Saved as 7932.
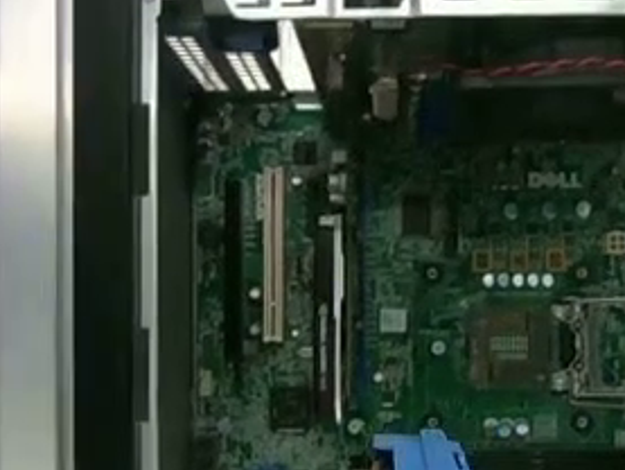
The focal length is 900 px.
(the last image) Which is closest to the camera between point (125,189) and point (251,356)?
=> Point (125,189)
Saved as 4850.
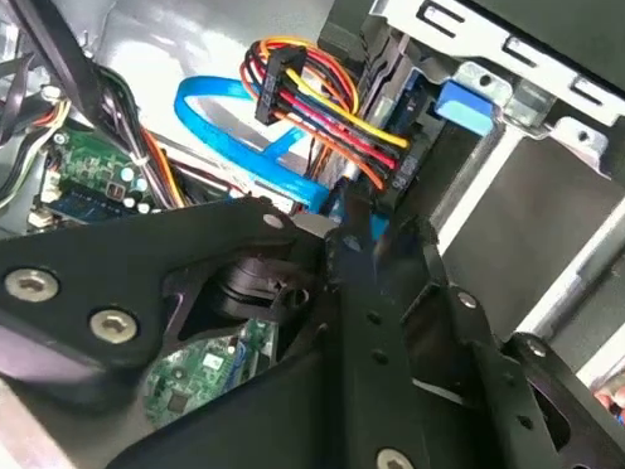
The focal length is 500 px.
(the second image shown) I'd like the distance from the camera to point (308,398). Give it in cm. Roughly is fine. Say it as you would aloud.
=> Eight centimetres
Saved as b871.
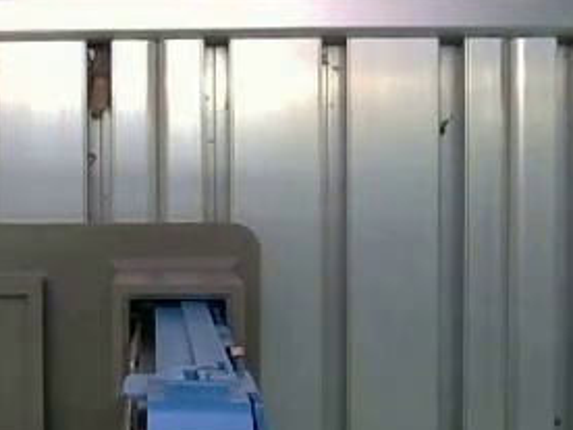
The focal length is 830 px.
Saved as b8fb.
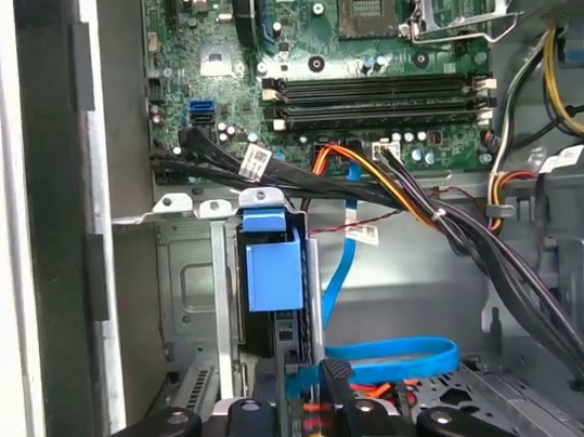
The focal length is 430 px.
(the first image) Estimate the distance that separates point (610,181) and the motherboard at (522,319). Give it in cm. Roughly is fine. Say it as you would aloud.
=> Eight centimetres
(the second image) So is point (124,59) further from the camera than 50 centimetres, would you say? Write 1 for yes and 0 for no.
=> 0
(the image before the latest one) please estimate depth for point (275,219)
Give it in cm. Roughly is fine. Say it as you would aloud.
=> Twenty-nine centimetres
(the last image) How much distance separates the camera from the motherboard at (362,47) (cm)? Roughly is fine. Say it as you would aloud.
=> Thirty-one centimetres
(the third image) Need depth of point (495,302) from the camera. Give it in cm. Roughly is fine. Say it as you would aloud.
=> Thirty centimetres
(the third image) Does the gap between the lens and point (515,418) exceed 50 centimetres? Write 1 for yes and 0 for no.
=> 0
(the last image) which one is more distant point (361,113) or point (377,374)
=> Point (361,113)
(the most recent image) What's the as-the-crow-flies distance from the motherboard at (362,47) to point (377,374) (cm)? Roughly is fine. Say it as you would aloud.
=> Twenty-three centimetres
